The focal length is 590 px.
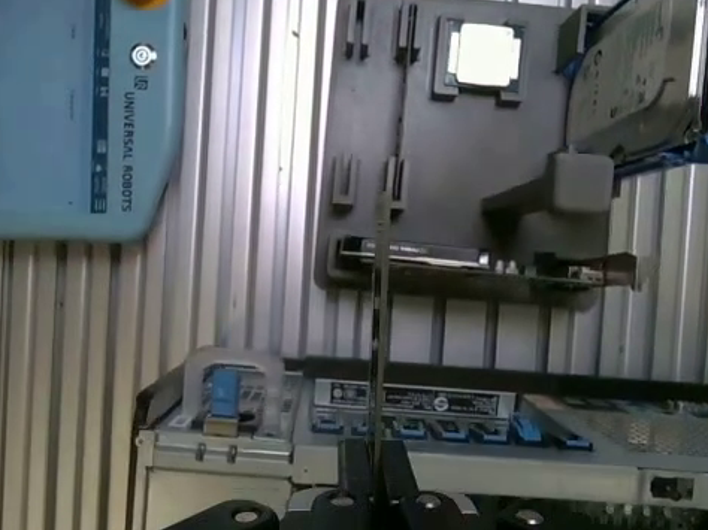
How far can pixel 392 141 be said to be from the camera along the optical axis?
428mm

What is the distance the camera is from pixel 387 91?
16.84 inches

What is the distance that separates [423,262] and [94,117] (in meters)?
0.239

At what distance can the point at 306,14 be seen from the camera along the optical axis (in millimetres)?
431

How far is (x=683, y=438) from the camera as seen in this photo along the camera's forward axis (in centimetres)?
32.9

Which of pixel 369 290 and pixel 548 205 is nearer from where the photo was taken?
pixel 548 205

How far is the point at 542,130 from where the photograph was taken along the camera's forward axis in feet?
1.424

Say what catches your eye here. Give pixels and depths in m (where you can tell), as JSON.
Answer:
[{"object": "teach pendant", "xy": [0, 66], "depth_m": 0.386}, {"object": "ram", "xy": [380, 318]}]

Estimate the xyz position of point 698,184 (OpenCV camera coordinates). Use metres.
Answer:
(0.255, -0.060, 0.446)

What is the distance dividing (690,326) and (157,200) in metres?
0.395

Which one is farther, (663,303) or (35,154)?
(663,303)

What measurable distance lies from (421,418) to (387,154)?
0.612 feet

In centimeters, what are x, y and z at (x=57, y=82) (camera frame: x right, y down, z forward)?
(-20.0, -12.3, 38.7)

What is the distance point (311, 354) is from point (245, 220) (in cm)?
10.9

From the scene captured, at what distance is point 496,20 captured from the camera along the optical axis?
17.00 inches

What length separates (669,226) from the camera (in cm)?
44.4

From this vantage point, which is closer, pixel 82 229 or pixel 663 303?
pixel 82 229

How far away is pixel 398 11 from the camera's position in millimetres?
427
